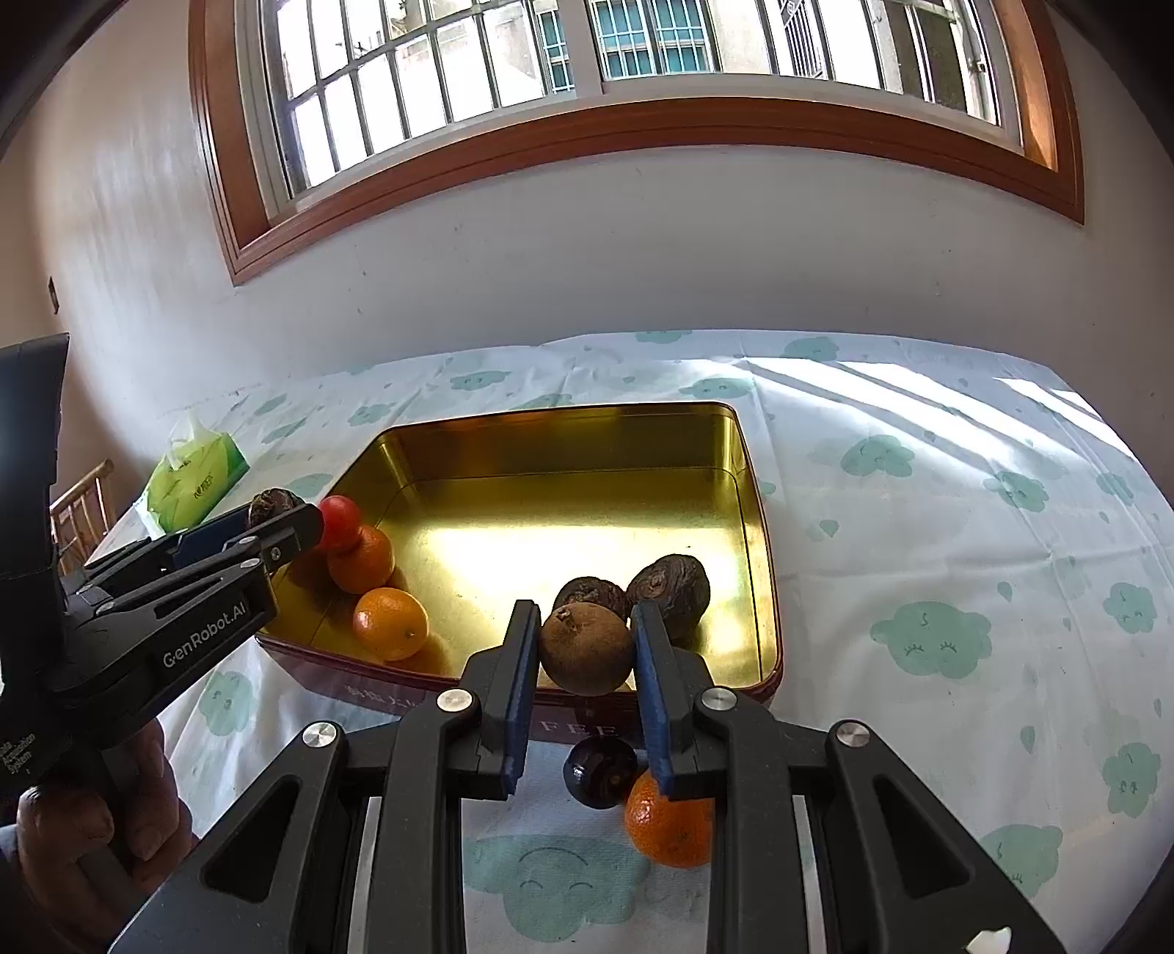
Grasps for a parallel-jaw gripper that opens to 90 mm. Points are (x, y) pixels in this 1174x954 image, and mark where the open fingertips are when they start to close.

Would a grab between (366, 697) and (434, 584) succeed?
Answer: No

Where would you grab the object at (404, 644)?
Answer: [[350, 644], [459, 630]]

